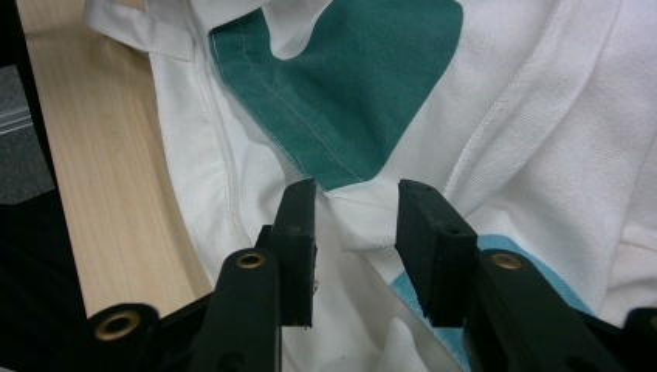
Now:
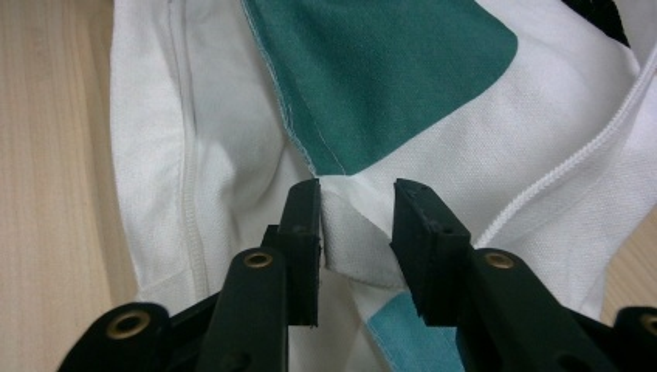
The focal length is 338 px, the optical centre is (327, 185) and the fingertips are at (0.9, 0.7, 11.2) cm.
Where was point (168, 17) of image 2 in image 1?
[195, 76]
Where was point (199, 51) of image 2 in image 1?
[223, 95]
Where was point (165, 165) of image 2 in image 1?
[214, 191]
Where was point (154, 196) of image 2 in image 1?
[211, 217]
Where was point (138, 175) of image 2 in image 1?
[196, 205]
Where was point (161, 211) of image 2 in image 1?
[217, 227]
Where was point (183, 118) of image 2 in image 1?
[221, 152]
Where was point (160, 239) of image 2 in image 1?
[221, 248]
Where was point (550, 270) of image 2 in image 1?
[565, 201]
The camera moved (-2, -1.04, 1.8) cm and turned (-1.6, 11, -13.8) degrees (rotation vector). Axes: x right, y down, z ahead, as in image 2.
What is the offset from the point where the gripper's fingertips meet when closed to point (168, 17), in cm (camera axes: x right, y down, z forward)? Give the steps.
In image 1: (195, 76)
Lens distortion: small
With the camera's turn undone = (195, 76) rotated by (1.6, -11, 13.8) degrees = (148, 15)
Shift in x = 148 − 168 = -20 px
Pixels from centre = 148 − 327 = -179 px
Depth = (focal length × move right − pixels from centre × move ahead) / shift = (338 × (-2) − (-179) × 1.8) / (-20) = (-676 − (-322.2)) / (-20) = -353.8 / (-20) = 17.7 cm
Right of the camera = (x − centre x) × depth / focal length = (168 − 327) × 17.7 / 338 = -8.3 cm
Down from the camera = (y − centre y) × depth / focal length = (17 − 185) × 17.7 / 338 = -8.8 cm
From the fingertips = (right, down, depth) − fingertips = (-8.3, -8.8, 17.7) − (0.9, 0.7, 11.2) = (-9.2, -9.5, 6.5) cm
Between the fingers? no
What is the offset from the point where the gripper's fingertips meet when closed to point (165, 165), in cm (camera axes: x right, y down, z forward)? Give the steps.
In image 1: (214, 191)
Lens distortion: small
With the camera's turn undone = (214, 191) rotated by (1.6, -11, 13.8) degrees = (140, 144)
Shift in x = 140 − 165 = -25 px
Pixels from centre = 140 − 327 = -187 px
Depth = (focal length × move right − pixels from centre × move ahead) / shift = (338 × (-2) − (-187) × 1.8) / (-25) = (-676 − (-336.6)) / (-25) = -339.4 / (-25) = 13.6 cm
Right of the camera = (x − centre x) × depth / focal length = (165 − 327) × 13.6 / 338 = -6.5 cm
Down from the camera = (y − centre y) × depth / focal length = (165 − 185) × 13.6 / 338 = -0.8 cm
From the fingertips = (right, down, depth) − fingertips = (-6.5, -0.8, 13.6) − (0.9, 0.7, 11.2) = (-7.4, -1.5, 2.4) cm
Between the fingers? no
